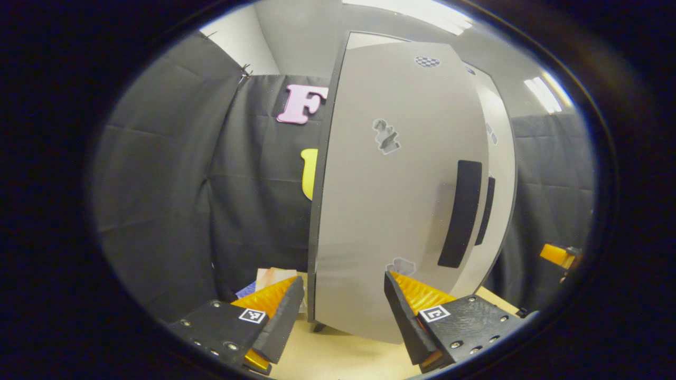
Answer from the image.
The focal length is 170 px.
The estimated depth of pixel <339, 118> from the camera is 10.9 in.
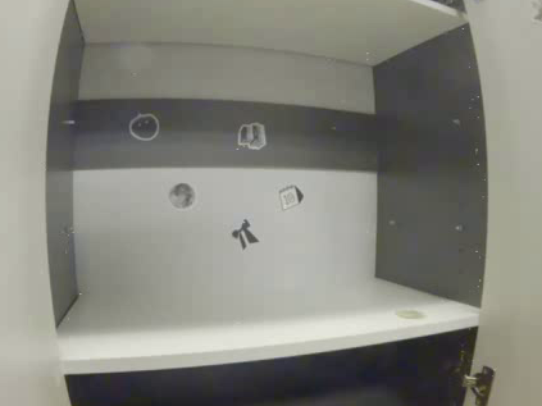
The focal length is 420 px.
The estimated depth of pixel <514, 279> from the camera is 15.6 in.
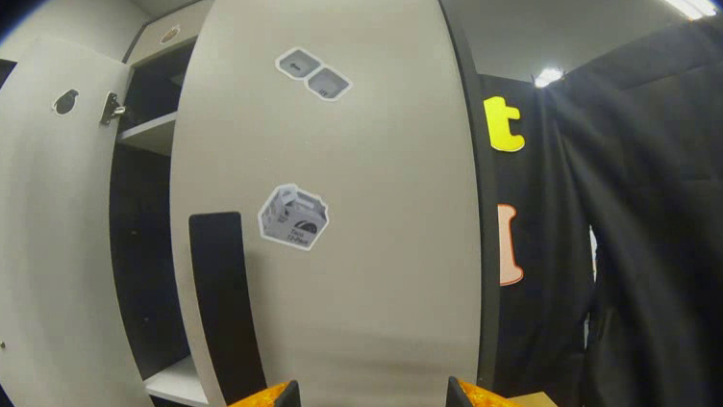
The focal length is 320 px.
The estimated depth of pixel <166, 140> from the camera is 17.4 in.
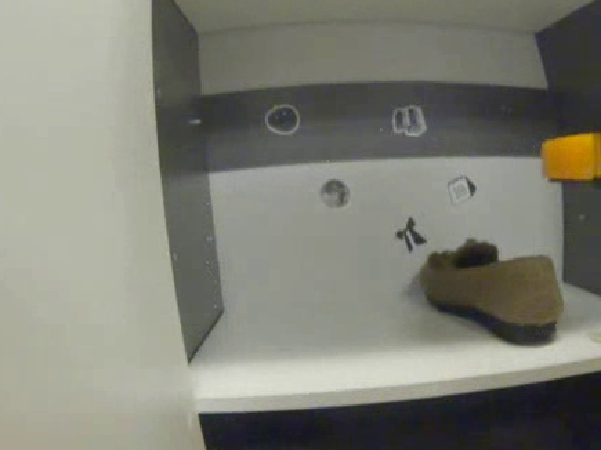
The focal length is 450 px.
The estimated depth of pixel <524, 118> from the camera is 20.6 in.
